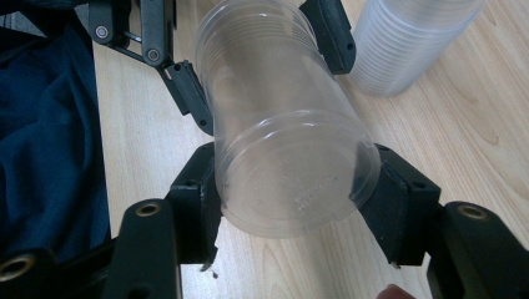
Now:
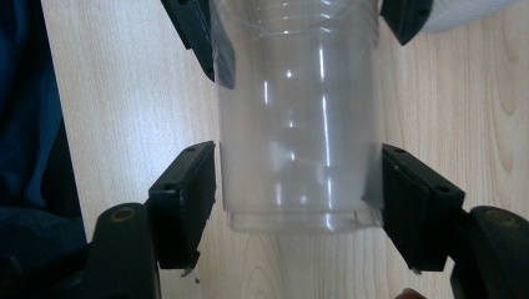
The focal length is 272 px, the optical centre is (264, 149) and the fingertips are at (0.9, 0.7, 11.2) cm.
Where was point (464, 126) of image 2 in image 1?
[456, 163]
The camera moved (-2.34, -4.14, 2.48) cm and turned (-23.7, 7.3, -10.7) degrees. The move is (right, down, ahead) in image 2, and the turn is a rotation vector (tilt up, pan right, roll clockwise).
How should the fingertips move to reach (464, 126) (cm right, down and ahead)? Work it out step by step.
In image 1: (456, 163)
Lens distortion: small
Without the rotation = (456, 163) rotated by (23.7, -7.3, 10.7) degrees = (419, 82)
Shift in x = 419 - 464 = -45 px
Pixels from centre = 419 - 264 = 155 px
Depth = (focal length × move right - pixels from centre × move ahead) / shift = (272 × (-2.34) - 155 × 2.48) / (-45) = (-636.48 - 384.4) / (-45) = -1020.88 / (-45) = 22.7 cm
Right of the camera ≈ 16.9 cm
Down from the camera ≈ -1.9 cm
From the fingertips = (right, down, depth) - fingertips = (16.9, -1.9, 22.7) - (0.9, 0.7, 11.2) = (16.0, -2.6, 11.5) cm
Would the fingertips close on that exact spot? no
